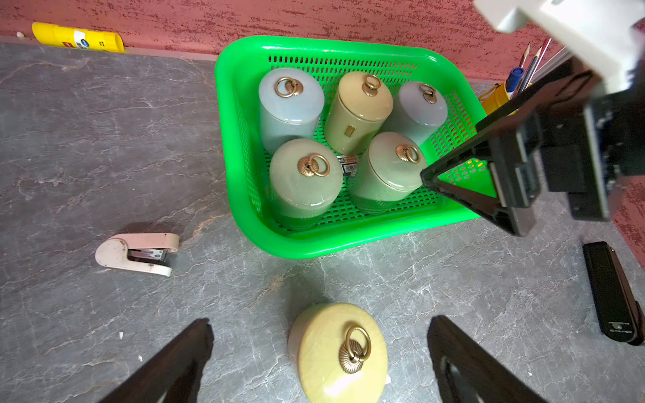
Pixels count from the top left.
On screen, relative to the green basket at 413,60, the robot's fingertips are lower.
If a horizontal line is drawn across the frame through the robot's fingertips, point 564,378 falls below it.
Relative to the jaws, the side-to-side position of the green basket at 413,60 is 15 centimeters right.
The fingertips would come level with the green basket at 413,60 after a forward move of 36 centimeters.
